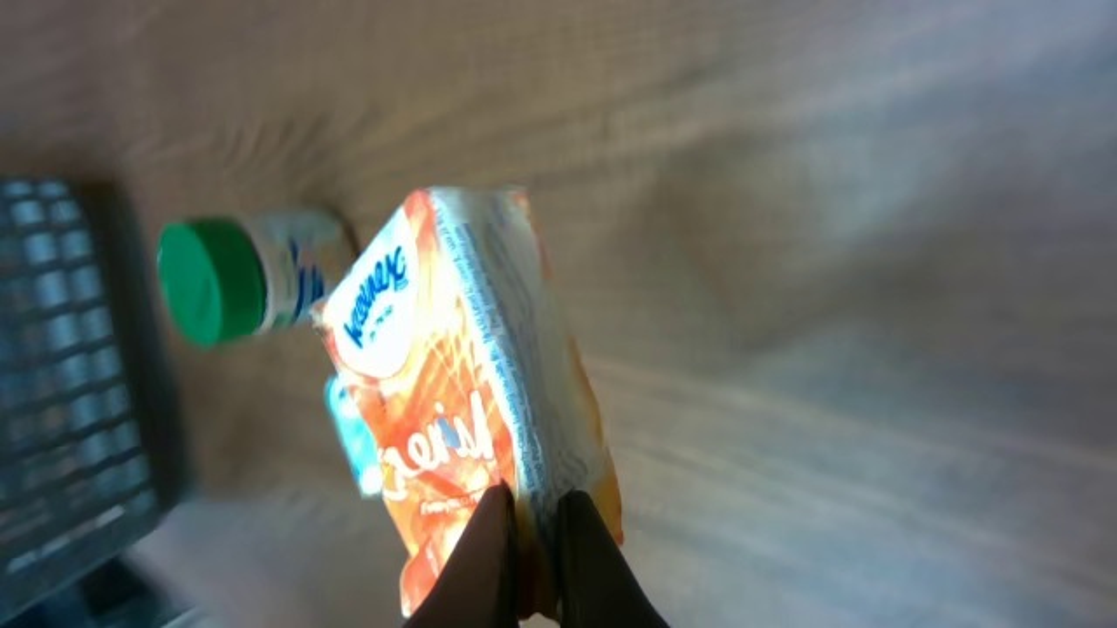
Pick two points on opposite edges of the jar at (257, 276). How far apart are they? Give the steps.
True size ~ 5.9 cm
Endpoints: (247, 218), (268, 330)
Size in pixels = sqrt((268 - 247)**2 + (330 - 218)**2) = 114 px
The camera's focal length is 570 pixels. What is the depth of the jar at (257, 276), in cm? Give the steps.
Distance from the camera = focal length * true size / size in pixels = 570 * 5.9 / 114 = 29.5 cm
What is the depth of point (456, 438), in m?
0.093
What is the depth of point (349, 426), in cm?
32.9
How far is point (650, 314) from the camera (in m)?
0.237
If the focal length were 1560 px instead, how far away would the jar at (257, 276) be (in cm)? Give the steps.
Distance from the camera = focal length * true size / size in pixels = 1560 * 5.9 / 114 = 80.7 cm
